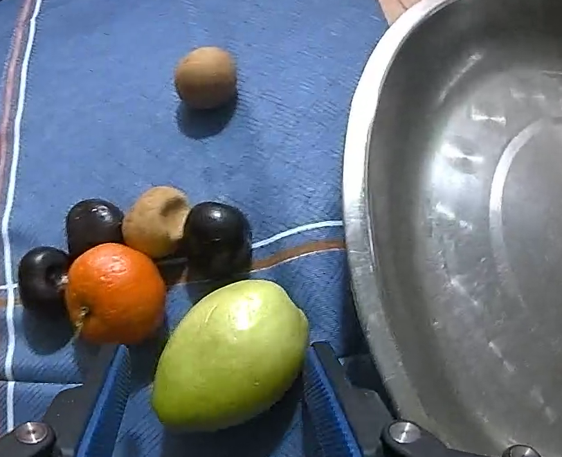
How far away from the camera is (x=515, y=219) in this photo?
0.489ft

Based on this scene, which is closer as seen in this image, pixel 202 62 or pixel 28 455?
pixel 28 455

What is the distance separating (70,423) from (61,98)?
167 mm

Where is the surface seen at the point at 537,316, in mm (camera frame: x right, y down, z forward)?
(98, 31, 136)

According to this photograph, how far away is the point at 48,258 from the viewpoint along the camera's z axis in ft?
0.46

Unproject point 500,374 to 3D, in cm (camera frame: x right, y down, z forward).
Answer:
(8.0, 5.0, 13.1)

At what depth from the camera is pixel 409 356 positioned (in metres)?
0.11

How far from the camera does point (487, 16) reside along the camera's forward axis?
15.5 centimetres

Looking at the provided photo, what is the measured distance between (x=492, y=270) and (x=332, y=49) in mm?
112

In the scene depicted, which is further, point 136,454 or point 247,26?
point 247,26

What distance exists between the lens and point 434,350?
0.13 meters

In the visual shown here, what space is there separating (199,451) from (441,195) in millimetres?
126

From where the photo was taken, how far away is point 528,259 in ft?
0.47

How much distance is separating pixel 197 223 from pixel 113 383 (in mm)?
59

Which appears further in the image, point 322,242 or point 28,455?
point 322,242

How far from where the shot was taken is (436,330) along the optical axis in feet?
0.44

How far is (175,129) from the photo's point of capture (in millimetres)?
172

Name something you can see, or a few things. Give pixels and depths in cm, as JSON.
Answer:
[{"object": "steel bowl", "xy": [360, 197], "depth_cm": 12.3}, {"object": "steel basin", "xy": [561, 253], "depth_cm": 14.3}, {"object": "green pear", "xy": [230, 356], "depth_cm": 11.2}]
